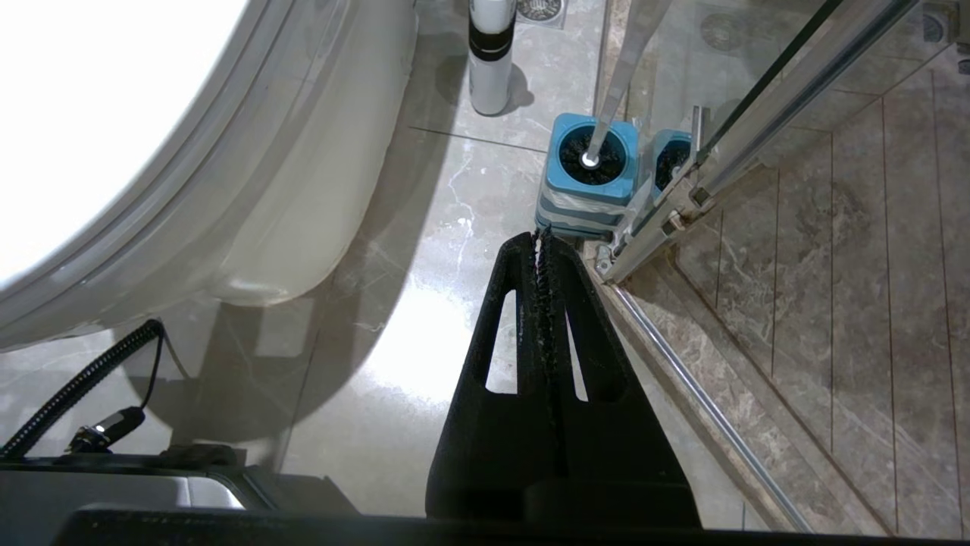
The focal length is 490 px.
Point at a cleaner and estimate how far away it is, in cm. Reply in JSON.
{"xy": [493, 50], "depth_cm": 59.1}
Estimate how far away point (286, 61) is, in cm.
32.2
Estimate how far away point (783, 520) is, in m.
0.534
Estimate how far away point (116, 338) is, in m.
0.627
